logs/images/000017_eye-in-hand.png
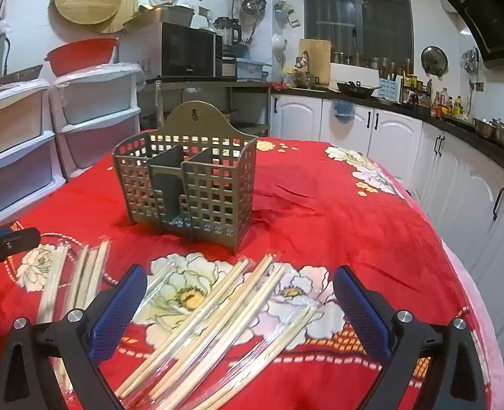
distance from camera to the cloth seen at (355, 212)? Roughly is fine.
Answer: 325 mm.
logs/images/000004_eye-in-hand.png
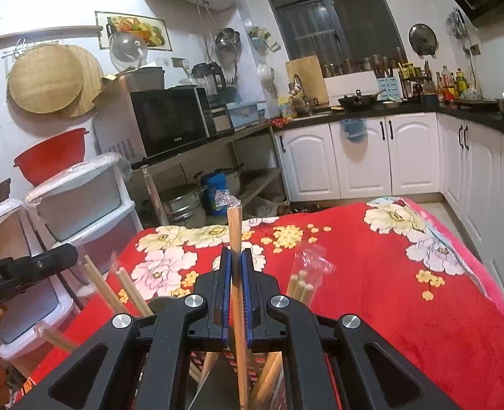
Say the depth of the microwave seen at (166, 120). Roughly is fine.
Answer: 814 mm.
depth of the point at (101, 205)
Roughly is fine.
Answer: 609 mm.
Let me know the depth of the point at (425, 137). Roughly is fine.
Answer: 1203 mm.
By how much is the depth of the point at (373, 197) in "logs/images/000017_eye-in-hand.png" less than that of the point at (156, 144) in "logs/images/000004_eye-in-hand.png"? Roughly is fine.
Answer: 393 mm.
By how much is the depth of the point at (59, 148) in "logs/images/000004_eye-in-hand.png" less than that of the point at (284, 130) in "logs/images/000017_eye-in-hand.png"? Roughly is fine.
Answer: 1322 mm.
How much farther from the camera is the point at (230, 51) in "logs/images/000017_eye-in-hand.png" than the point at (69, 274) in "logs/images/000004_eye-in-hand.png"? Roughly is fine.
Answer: 619 mm.
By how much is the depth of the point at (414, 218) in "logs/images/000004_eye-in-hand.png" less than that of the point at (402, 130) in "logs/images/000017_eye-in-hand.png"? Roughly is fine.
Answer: 968 mm.
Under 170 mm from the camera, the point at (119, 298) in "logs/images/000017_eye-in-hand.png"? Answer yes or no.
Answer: Yes.
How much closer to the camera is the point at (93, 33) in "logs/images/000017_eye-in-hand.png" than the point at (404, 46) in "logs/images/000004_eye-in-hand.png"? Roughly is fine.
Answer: 697 mm.
